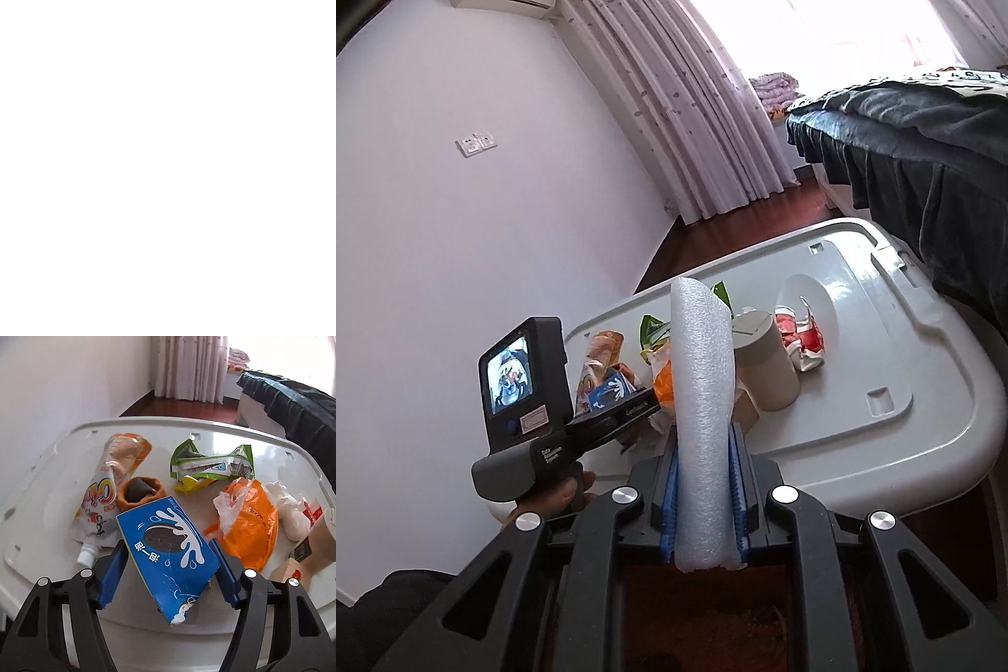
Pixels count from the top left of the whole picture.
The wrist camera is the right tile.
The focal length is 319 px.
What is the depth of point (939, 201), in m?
0.23
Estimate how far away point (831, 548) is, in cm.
5.4
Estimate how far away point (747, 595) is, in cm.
40.3
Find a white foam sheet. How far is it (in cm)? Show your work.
Location: (704, 414)
Edge pixels: (676, 424), (730, 422)
Apparent span = sqrt((730 - 676)^2 + (424 - 422)^2) = 54 px
True span: about 1.8 cm
Depth = focal length * true span / apparent span = 319 * 1.8 / 54 = 10.6 cm
